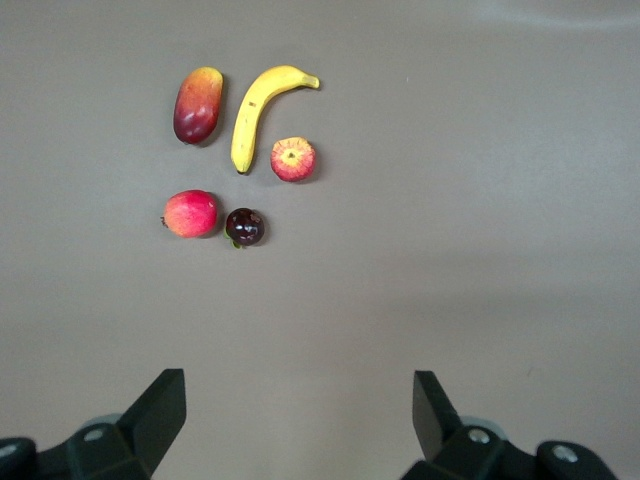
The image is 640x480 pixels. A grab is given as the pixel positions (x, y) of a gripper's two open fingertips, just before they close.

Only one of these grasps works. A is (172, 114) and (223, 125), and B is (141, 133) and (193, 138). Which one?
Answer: A

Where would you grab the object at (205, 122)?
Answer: [[175, 93], [227, 104]]

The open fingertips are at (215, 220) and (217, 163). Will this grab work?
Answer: No

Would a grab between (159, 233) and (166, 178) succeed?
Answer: No

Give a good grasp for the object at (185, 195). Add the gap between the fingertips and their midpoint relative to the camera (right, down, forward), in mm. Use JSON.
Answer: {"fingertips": [[192, 184], [194, 241]], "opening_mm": 90, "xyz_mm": [-205, -49, 613]}

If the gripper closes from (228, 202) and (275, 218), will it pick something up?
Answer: No

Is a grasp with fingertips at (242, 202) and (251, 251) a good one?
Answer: Yes

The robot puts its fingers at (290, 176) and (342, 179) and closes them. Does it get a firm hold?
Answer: No

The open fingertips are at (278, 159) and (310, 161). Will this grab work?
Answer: No

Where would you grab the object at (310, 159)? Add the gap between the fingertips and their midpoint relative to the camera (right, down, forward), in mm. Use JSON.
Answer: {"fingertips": [[272, 179], [316, 143]], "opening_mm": 88, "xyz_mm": [-45, -128, 604]}

